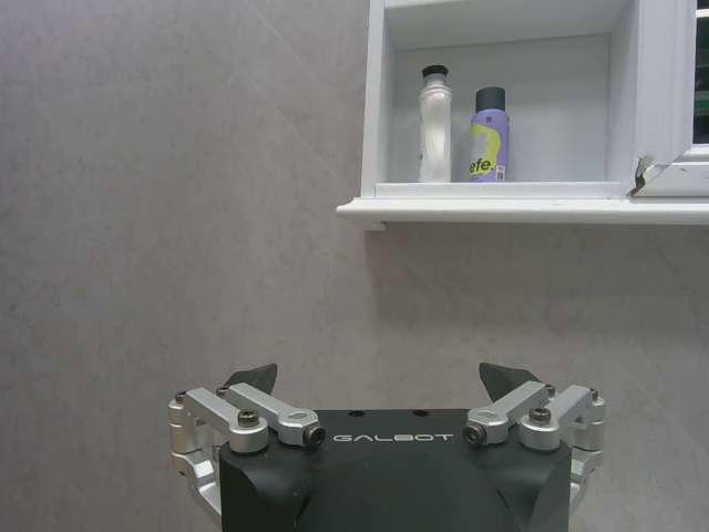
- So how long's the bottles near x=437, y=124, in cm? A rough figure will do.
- About 14 cm.
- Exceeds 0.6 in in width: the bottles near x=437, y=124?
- Yes.
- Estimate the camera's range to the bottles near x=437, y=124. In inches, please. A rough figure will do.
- About 20 in.
